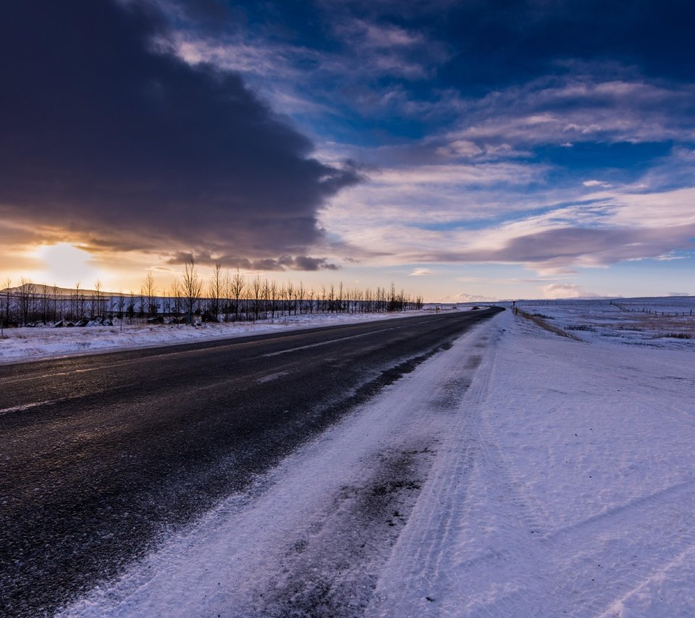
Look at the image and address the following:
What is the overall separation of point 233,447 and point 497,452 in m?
2.81

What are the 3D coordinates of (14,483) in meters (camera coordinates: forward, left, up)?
(2.90, 2.68, -1.41)

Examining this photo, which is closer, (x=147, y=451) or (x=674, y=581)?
(x=674, y=581)

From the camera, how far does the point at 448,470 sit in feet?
11.2

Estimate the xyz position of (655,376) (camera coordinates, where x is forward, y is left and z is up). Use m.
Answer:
(8.70, -7.47, -1.64)

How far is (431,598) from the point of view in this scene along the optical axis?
72.7 inches

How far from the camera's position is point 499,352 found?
1234 centimetres

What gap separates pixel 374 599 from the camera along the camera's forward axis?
1.83 meters

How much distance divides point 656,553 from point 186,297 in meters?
41.1

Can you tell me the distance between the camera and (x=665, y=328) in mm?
30031

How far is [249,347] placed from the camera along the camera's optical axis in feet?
38.7

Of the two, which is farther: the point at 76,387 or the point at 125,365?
the point at 125,365

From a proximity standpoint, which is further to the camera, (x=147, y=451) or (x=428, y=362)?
(x=428, y=362)

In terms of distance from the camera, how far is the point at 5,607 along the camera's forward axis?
1.70 meters

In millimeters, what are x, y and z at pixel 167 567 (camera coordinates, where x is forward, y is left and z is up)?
(2010, 1007, -1449)

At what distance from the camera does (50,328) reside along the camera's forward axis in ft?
77.7

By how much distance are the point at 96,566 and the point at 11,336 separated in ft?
60.1

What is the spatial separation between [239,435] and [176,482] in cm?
114

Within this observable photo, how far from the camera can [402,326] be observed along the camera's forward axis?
2475cm

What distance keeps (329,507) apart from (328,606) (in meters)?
0.93

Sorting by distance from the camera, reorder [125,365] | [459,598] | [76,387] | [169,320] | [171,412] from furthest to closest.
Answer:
1. [169,320]
2. [125,365]
3. [76,387]
4. [171,412]
5. [459,598]

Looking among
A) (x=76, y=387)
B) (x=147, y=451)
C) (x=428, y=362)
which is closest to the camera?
(x=147, y=451)

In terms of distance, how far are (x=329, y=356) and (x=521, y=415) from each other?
5.84m
